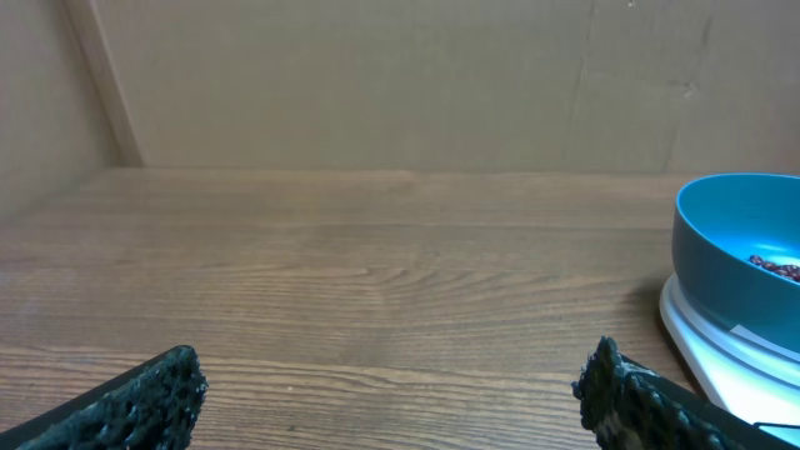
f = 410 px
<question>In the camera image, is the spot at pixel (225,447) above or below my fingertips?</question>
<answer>Below</answer>
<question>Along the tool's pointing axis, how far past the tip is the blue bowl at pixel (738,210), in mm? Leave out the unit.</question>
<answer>234</answer>
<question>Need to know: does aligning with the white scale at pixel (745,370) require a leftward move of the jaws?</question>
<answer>No</answer>
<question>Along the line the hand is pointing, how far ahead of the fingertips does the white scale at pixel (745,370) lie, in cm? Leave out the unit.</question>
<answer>12.2</answer>
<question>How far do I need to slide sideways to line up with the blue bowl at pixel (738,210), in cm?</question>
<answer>right: 27.9</answer>
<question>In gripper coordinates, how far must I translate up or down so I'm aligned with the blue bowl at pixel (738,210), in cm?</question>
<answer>down: 6.3</answer>
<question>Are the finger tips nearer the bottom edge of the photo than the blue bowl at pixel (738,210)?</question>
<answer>Yes</answer>
